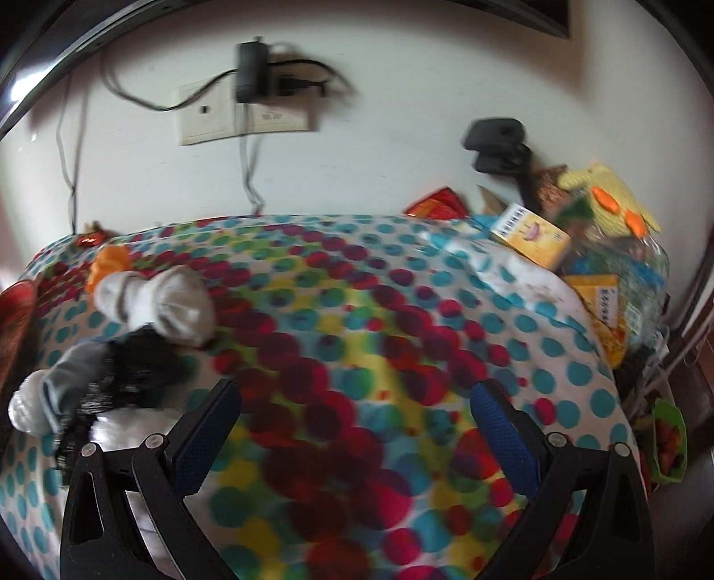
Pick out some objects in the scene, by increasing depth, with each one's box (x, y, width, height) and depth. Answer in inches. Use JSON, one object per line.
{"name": "white wall socket", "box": [178, 76, 132, 69], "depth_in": 9.7}
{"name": "yellow box", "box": [491, 204, 79, 67], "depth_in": 10.6}
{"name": "red snack package", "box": [404, 187, 65, 33], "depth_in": 13.7}

